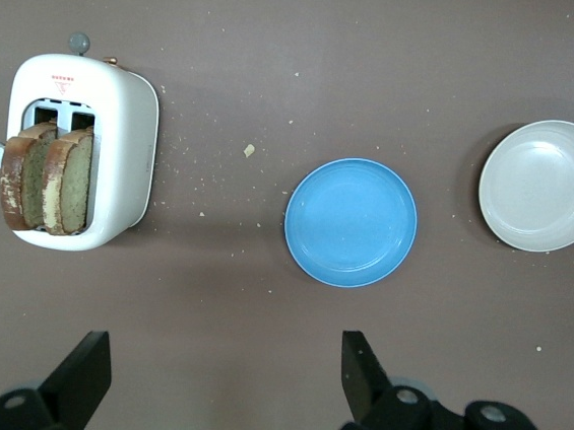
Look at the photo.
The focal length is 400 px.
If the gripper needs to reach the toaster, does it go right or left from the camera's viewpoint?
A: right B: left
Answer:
B
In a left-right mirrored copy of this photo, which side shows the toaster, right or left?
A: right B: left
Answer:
A
